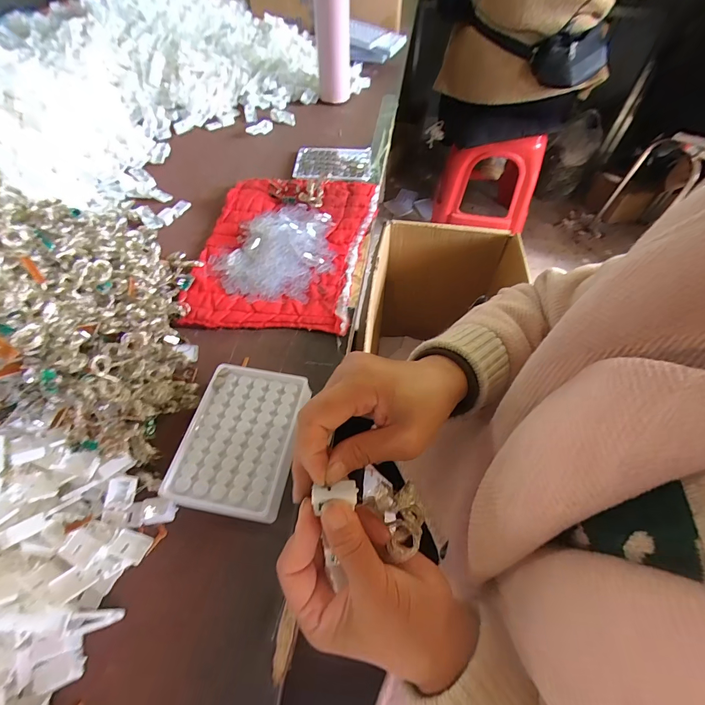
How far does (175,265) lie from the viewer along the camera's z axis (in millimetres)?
477

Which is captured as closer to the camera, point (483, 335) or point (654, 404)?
point (654, 404)

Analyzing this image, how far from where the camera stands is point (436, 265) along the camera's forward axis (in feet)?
3.174

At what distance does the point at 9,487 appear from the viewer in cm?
26.2

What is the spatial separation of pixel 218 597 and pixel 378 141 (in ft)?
2.479

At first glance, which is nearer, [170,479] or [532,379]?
[532,379]

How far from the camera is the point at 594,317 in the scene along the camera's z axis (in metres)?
0.213

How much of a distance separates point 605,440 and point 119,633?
359 millimetres

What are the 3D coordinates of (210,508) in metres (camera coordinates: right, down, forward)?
(-0.118, 0.129, 0.296)

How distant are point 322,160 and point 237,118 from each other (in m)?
0.265

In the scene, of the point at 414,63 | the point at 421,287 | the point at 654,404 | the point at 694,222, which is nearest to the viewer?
the point at 654,404

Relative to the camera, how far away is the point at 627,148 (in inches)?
59.27

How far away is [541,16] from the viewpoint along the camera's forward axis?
99.3 cm

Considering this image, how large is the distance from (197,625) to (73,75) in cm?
88.9

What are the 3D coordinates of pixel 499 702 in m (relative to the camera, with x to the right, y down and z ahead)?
(0.082, 0.196, 0.200)

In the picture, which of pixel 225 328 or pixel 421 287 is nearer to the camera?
pixel 225 328

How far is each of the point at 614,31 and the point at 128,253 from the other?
1.838 metres

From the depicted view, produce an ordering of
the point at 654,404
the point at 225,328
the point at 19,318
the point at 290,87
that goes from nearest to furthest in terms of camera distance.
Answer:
the point at 654,404 < the point at 19,318 < the point at 225,328 < the point at 290,87

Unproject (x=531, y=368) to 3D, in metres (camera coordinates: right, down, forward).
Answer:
(0.125, 0.011, 0.248)

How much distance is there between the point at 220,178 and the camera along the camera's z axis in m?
0.690

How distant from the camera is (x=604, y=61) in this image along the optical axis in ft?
3.415

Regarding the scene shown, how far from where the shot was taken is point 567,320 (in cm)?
22.8

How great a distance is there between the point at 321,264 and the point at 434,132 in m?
1.163
